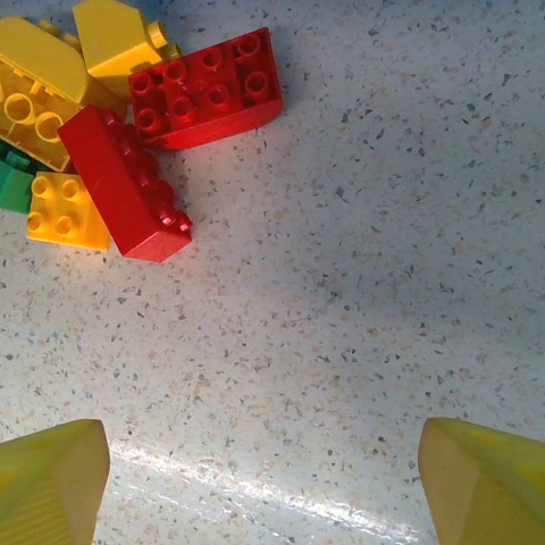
The object referred to as the red lego at pixel [215, 93] is roughly 6.1cm long.
A gripper closing on the red lego at pixel [215, 93] needs an opening of about 3.5cm.
In camera coordinates, the red lego at pixel [215, 93] has a depth of 17.8cm.
The yellow brick at pixel [64, 216] lies at roughly 19.2cm from the camera.
